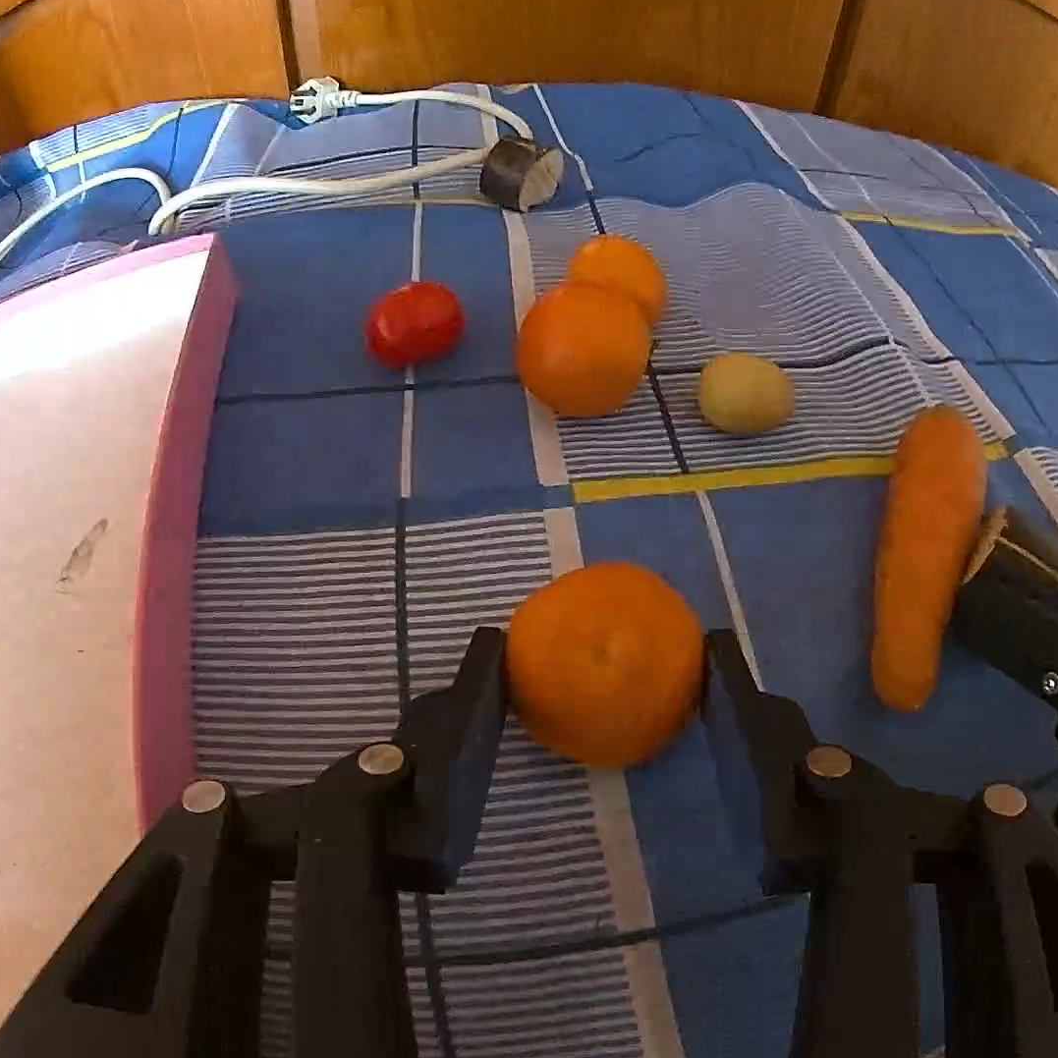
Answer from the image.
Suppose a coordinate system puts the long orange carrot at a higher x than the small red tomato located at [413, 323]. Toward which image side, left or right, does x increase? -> right
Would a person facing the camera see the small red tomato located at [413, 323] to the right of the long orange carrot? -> yes
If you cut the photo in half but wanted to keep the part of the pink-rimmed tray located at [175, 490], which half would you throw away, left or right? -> right
